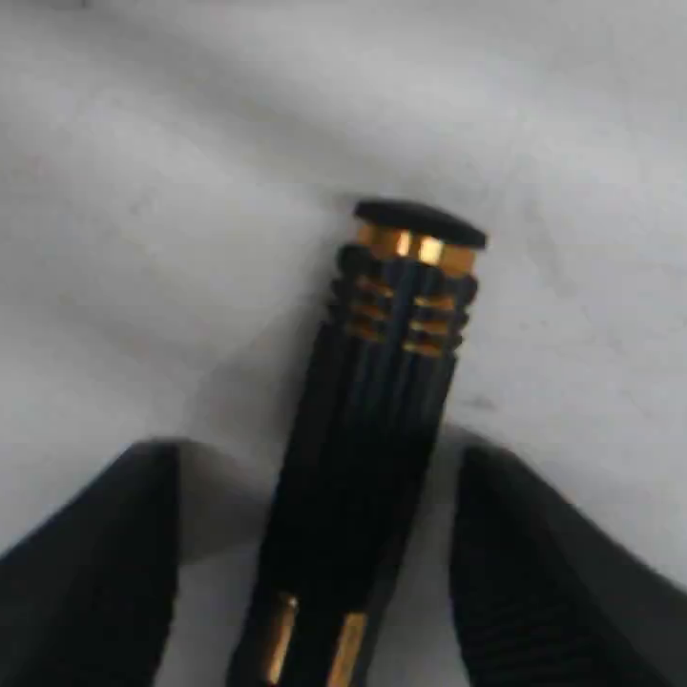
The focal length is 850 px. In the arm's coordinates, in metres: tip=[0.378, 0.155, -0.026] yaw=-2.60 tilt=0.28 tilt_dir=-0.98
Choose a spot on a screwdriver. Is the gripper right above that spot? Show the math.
Screwdriver: at (387, 382)
Where the gripper would land: (317, 510)
Offset right in the picture ≈ 0.008 m
Offset up in the picture ≈ 0.021 m
Picture right, in the arm's axes = (cos(yaw), sin(yaw)) = (cos(-2.60), sin(-2.60)) = (-0.857, -0.516)
Picture up, in the arm's axes = (-sin(yaw), cos(yaw)) = (0.516, -0.857)
Move = offset right · picture right + offset up · picture up = 0.008 · (-0.857, -0.516) + 0.021 · (0.516, -0.857) = (0.004, -0.022) m
New position = tip + move = (0.378, 0.155) + (0.004, -0.022) = (0.382, 0.133) m
Length of the move = √(0.004² + (-0.022)²) = 0.022 m
Lined up (within 0.02 m)? 0.022 ≥ 0.02, so no
